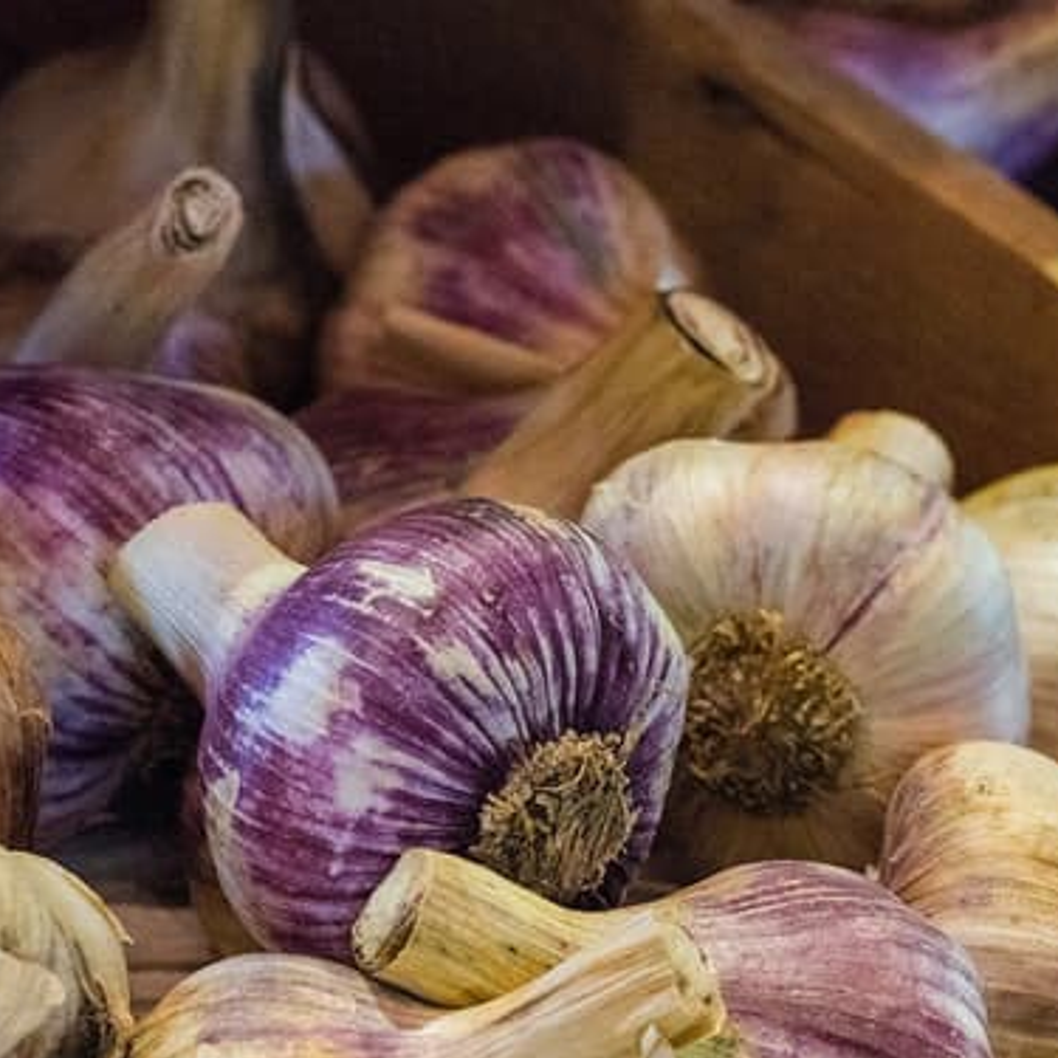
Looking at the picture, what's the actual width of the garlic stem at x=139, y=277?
15 millimeters.
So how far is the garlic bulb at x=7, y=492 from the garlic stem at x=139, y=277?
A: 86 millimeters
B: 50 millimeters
B
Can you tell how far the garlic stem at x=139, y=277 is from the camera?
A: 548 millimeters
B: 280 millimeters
A
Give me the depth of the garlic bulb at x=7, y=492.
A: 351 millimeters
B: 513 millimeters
B
